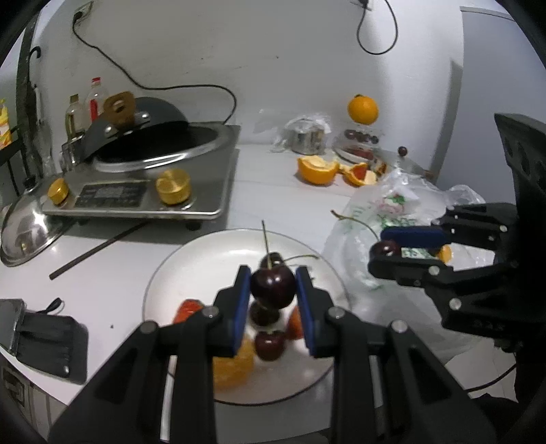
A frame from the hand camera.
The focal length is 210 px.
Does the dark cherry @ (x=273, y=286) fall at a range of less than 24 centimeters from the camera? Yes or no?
yes
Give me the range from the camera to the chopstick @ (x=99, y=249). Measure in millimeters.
I'd estimate 223 millimeters.
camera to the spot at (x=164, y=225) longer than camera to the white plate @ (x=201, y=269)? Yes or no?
yes
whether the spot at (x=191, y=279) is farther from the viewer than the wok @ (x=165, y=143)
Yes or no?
no
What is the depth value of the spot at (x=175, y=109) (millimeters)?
Estimated at 404 millimeters.
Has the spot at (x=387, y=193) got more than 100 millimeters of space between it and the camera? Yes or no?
yes
